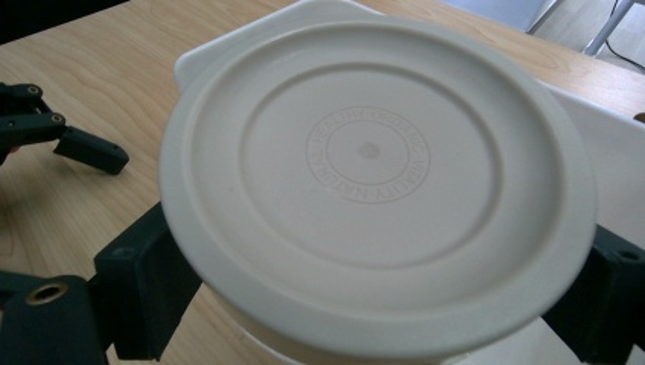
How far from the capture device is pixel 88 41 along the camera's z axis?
0.356 m

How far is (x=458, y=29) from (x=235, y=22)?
0.861 feet

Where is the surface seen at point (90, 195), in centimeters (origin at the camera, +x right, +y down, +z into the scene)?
(-16.4, 0.9, 23.3)

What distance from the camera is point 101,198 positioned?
23.1 centimetres

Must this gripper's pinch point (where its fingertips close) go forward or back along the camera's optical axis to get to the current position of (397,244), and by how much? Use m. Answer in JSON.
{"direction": "back", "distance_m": 0.045}

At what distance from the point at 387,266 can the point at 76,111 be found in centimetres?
32.7

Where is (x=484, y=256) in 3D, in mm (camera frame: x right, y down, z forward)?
(32, 14, 64)

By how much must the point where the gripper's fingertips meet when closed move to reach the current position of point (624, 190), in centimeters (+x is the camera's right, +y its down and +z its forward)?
(14.4, -0.2, 5.3)

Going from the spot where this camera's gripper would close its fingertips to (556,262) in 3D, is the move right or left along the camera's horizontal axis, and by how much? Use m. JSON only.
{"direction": "right", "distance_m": 0.034}

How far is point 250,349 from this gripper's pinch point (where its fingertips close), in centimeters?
11.3

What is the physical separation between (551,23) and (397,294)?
219.1cm

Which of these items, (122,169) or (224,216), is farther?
(122,169)

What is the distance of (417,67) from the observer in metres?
0.091

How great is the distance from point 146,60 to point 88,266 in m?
0.226

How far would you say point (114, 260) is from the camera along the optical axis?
0.064 m

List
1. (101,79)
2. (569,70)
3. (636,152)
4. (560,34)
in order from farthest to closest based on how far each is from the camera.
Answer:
(560,34)
(569,70)
(101,79)
(636,152)

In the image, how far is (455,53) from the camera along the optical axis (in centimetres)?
9.0

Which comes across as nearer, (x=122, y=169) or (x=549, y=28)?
(x=122, y=169)

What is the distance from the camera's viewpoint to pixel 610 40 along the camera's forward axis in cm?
154.7

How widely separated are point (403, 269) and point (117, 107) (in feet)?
1.023

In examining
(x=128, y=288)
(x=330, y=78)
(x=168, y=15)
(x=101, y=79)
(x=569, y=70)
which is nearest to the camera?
(x=128, y=288)

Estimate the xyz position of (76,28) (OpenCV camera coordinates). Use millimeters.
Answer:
(-279, -175, 373)

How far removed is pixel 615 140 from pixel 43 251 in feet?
1.073

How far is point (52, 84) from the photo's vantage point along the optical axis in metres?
0.310

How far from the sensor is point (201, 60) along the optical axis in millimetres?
180

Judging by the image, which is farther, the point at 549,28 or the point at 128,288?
the point at 549,28

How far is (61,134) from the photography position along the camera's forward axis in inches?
8.63
